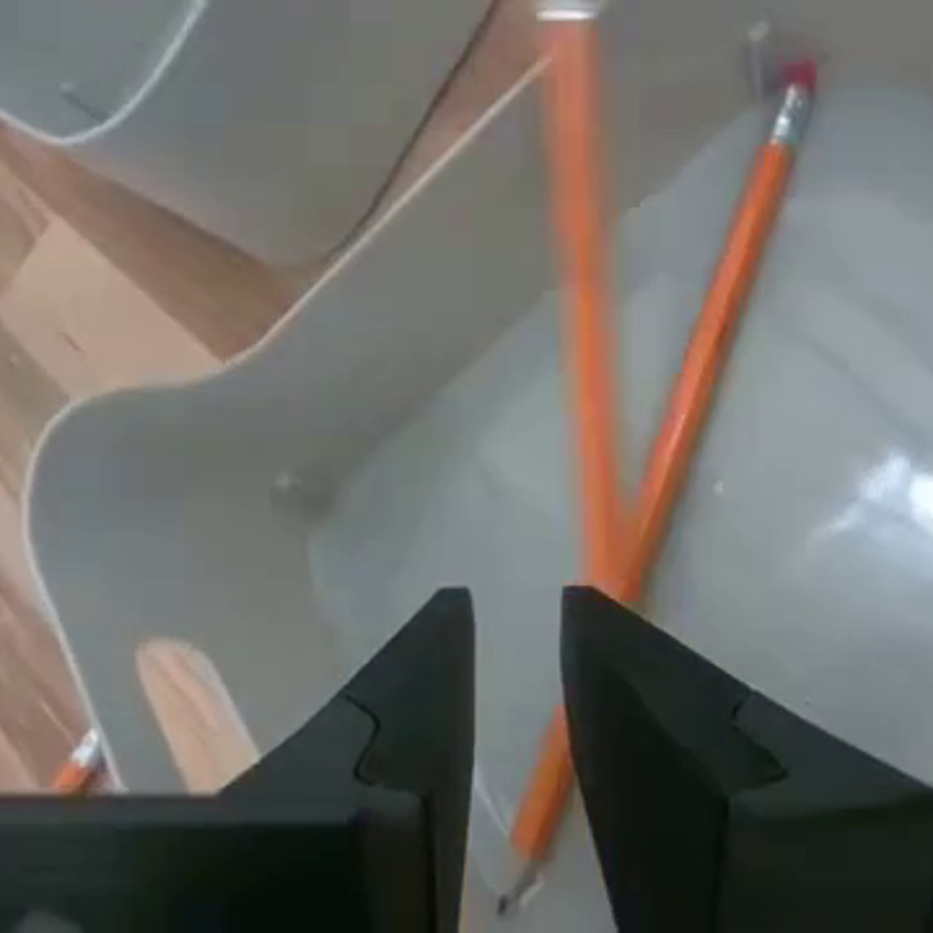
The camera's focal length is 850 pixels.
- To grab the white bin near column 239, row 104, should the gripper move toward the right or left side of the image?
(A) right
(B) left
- (B) left
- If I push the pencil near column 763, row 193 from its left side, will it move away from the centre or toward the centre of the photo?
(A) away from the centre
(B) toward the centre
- (A) away from the centre
